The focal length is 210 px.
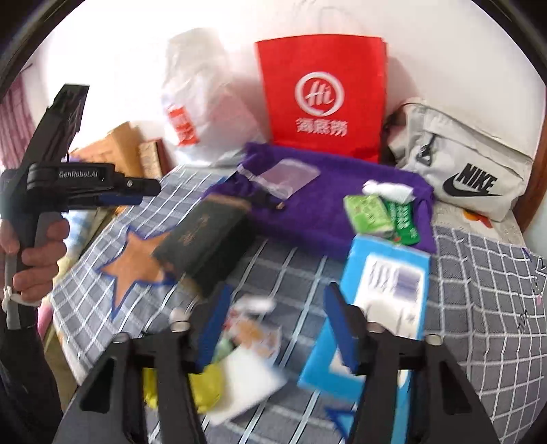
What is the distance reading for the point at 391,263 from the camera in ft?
0.581

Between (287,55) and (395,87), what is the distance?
0.238m

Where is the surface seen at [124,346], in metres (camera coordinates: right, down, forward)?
(-0.057, 0.042, 0.054)

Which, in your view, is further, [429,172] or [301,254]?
[429,172]

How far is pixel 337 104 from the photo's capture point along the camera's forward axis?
306 mm

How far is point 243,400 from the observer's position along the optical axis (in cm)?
13.0

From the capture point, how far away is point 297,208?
0.326 metres

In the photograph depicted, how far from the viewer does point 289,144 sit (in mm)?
413

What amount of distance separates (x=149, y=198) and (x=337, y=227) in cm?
40.2

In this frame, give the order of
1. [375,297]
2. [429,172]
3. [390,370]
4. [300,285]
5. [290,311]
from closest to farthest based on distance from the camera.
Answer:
[390,370] < [375,297] < [290,311] < [300,285] < [429,172]

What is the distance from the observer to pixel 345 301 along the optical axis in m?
0.101

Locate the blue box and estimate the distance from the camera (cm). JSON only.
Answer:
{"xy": [382, 301], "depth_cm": 15.5}

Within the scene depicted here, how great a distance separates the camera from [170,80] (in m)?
0.289

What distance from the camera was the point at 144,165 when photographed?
30.39 inches

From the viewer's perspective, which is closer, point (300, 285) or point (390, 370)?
point (390, 370)

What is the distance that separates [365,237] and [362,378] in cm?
13.7

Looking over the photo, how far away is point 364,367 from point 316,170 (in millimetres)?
371

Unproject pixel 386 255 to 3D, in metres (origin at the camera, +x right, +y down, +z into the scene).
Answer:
(0.105, 0.023, 0.184)
